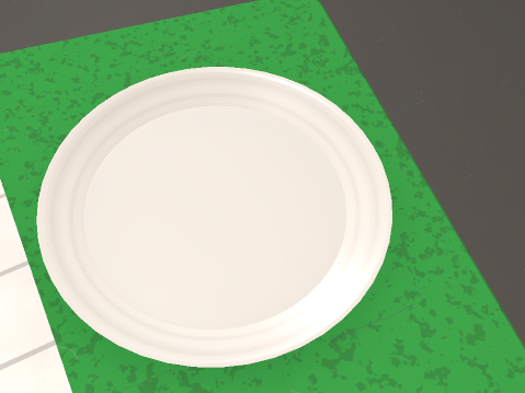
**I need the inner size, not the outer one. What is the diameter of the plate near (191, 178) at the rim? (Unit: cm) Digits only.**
18.5

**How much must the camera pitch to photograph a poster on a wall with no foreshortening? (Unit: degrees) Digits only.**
57

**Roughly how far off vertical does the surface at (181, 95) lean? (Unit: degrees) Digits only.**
61

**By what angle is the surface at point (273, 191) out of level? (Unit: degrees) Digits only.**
0

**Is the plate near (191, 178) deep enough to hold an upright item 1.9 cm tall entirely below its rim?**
No.

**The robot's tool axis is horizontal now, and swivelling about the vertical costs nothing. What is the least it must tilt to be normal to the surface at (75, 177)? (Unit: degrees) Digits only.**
61

